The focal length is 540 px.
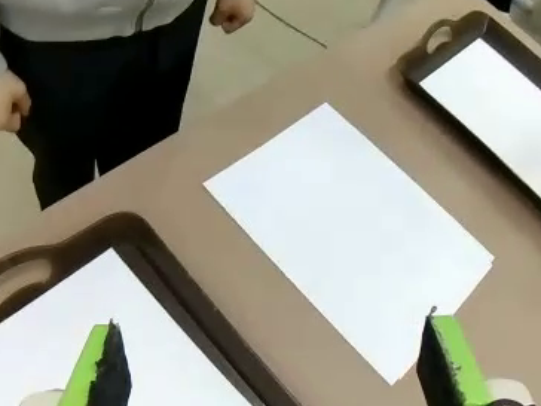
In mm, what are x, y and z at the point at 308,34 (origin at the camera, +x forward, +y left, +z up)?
(2034, -151, 657)

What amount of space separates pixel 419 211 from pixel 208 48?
1442 mm

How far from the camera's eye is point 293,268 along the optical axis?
1.851 ft

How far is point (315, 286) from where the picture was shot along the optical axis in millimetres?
561

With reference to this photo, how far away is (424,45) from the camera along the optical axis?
76.5cm

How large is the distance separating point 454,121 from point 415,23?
22.4 centimetres

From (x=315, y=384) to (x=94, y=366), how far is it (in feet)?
1.39

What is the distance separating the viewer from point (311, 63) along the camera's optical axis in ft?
2.38

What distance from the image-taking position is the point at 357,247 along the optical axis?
1.951ft

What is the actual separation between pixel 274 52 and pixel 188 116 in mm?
459

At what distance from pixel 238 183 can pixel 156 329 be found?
19.2 centimetres

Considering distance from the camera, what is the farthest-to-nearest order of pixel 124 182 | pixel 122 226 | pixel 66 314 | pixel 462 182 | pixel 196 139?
pixel 462 182, pixel 196 139, pixel 124 182, pixel 122 226, pixel 66 314

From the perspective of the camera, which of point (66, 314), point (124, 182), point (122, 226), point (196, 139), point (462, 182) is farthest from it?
point (462, 182)

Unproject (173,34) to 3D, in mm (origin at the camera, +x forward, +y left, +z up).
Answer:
(736, 140, 240)

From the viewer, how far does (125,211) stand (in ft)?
1.71

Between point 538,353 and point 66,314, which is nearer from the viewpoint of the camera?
point 66,314

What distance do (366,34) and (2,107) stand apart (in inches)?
21.35

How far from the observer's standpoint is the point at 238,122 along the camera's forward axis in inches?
25.32

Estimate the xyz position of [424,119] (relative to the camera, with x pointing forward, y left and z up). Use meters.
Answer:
(0.720, -0.214, 0.114)

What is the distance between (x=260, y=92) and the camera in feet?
2.22

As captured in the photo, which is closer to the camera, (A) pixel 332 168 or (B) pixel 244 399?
(B) pixel 244 399

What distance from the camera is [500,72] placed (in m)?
0.82

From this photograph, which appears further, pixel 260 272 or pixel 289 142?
pixel 289 142
